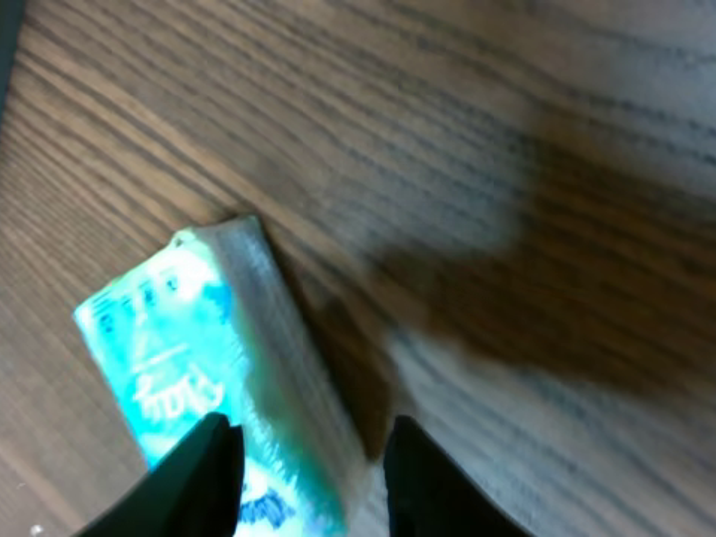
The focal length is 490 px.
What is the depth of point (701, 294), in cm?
8.7
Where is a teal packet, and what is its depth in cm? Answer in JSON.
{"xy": [191, 325], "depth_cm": 10.7}
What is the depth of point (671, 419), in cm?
9.3
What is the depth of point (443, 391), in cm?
11.3
